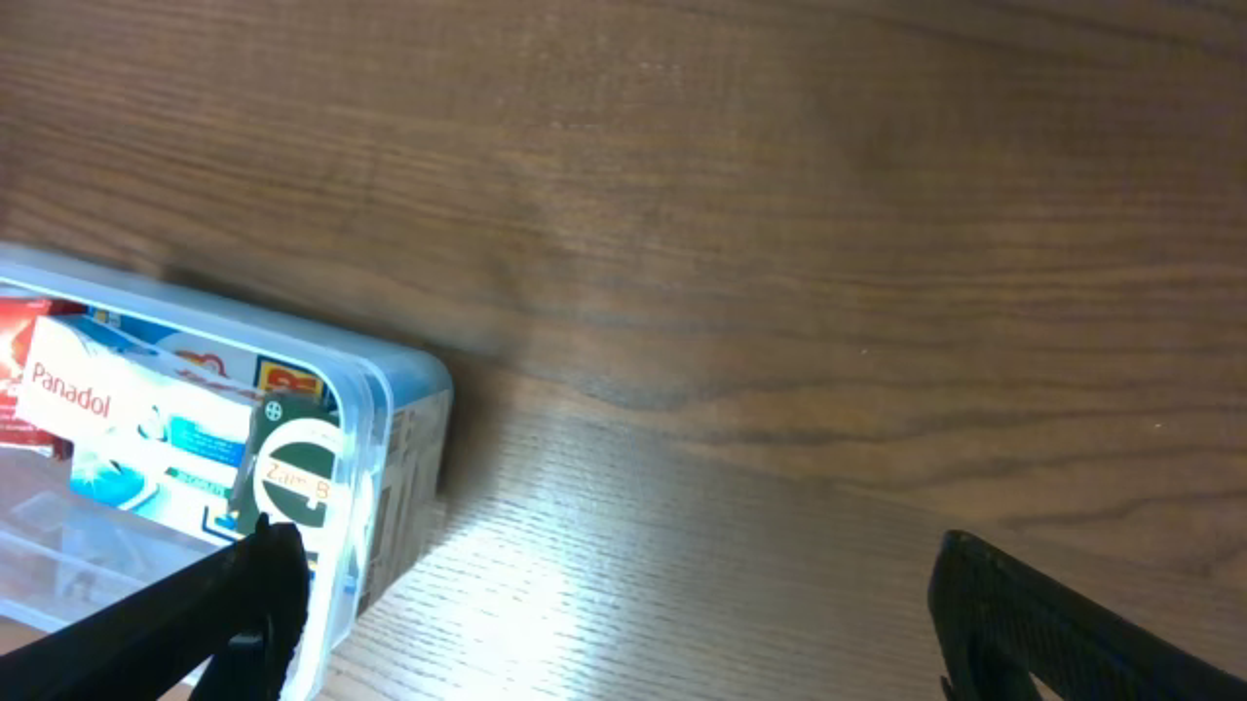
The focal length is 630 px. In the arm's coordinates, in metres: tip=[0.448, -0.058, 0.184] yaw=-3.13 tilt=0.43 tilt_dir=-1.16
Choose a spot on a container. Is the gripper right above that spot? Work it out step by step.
Container: at (84, 553)
Going straight down, the gripper lands at: (694, 409)
Error right in the picture: about -0.308 m
Error up in the picture: about -0.082 m
Picture right, in the arm's axes = (cos(yaw), sin(yaw)) = (cos(-3.13), sin(-3.13)) = (-1.000, -0.012)
Picture up, in the arm's axes = (-sin(yaw), cos(yaw)) = (0.012, -1.000)
Move = error right * picture right + error up * picture up = -0.308 * (-1.000, -0.012) + (-0.082) * (0.012, -1.000) = (0.307, 0.086) m
Target = tip + move = (0.448, -0.058) + (0.307, 0.086) = (0.755, 0.028) m
Length of the move = sqrt(0.307^2 + 0.086^2) = 0.319 m
Lined up (within 0.02 m)? 0.319 >= 0.02, so no
